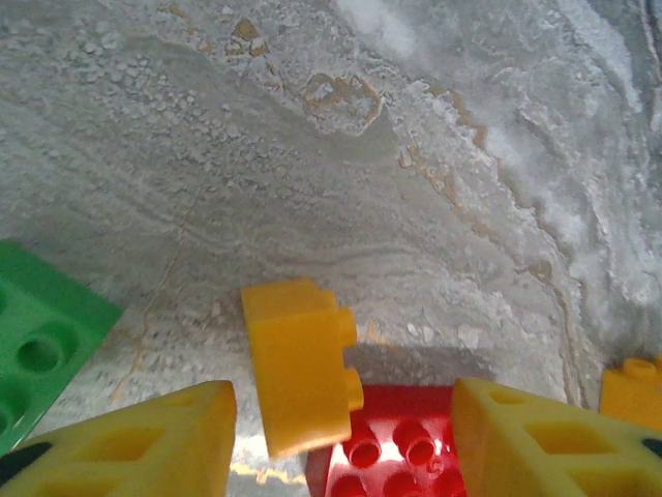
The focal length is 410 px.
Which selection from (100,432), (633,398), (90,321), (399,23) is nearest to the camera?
(100,432)

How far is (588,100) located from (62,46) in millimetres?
151

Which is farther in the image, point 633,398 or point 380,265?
point 633,398

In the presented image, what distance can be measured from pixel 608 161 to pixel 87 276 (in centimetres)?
16.5

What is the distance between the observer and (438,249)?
12.6cm

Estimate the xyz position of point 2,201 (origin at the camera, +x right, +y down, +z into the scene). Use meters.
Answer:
(-0.078, -0.011, 0.094)

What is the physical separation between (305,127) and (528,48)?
0.07m

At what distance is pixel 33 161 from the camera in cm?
9.4

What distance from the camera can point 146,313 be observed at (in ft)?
0.35

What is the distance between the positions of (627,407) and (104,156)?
18.6cm

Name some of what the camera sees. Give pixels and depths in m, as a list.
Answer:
- green brick (41,331): 0.083 m
- tilted orange brick (301,362): 0.087 m
- red brick (403,440): 0.111 m

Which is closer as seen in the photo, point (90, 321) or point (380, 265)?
point (90, 321)

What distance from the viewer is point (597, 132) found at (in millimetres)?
135

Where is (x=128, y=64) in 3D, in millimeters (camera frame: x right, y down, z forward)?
(-50, -44, 96)

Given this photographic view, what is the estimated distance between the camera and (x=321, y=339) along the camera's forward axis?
8.8 cm

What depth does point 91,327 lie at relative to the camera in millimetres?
87

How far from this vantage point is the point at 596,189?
0.456ft

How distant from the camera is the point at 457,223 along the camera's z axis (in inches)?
4.98
